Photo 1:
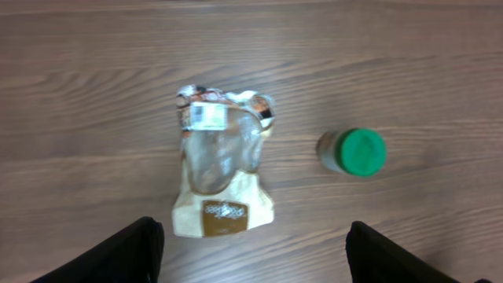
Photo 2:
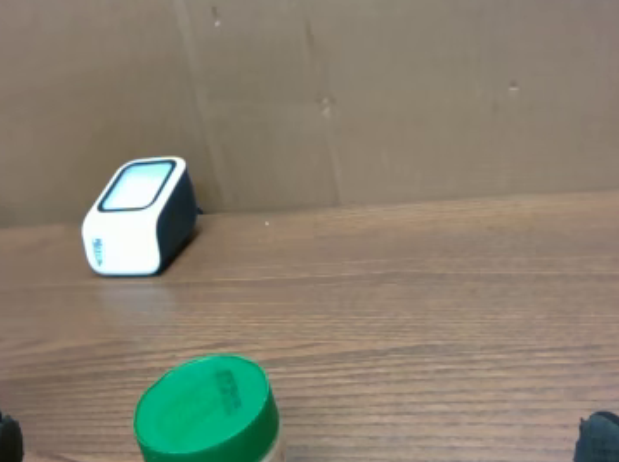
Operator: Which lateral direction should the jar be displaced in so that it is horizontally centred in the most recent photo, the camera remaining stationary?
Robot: right
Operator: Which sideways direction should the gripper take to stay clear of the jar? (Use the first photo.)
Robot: left
